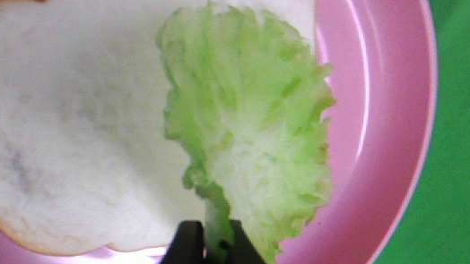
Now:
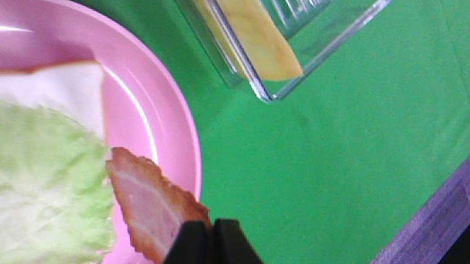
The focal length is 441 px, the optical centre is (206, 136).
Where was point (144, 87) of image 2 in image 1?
out of view
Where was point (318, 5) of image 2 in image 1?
out of view
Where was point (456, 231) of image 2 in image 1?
out of view
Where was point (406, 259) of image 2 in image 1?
out of view
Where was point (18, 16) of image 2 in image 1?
out of view
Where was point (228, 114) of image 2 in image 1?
[451, 29]
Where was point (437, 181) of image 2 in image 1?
out of view
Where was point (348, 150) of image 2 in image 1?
out of view
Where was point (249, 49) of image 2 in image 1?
out of view
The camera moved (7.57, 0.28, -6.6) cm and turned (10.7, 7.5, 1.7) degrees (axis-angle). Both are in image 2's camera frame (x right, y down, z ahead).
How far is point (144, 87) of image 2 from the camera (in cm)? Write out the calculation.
Same point in image 1: out of view, so can't triangulate
Depth by eye ≈ 25.9 cm
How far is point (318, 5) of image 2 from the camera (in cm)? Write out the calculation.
Same point in image 1: out of view, so can't triangulate
Depth by eye ≈ 33.7 cm
